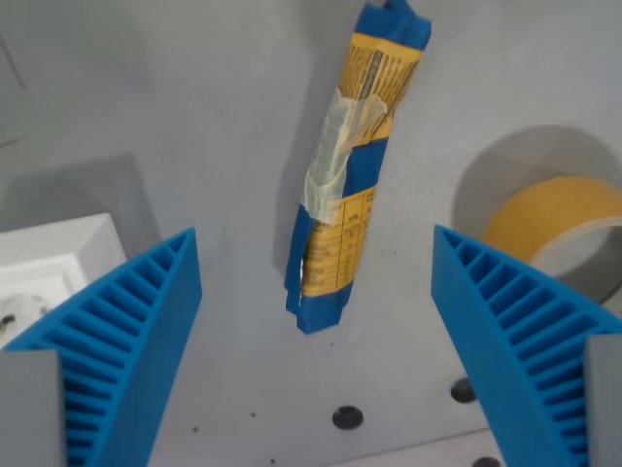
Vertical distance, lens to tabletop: 0.277 metres
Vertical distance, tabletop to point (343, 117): 0.034 metres
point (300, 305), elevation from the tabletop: 0.036 metres
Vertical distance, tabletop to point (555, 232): 0.045 metres
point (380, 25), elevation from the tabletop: 0.028 metres
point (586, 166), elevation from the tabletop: 0.000 metres
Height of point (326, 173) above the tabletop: 0.036 metres
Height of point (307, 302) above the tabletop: 0.036 metres
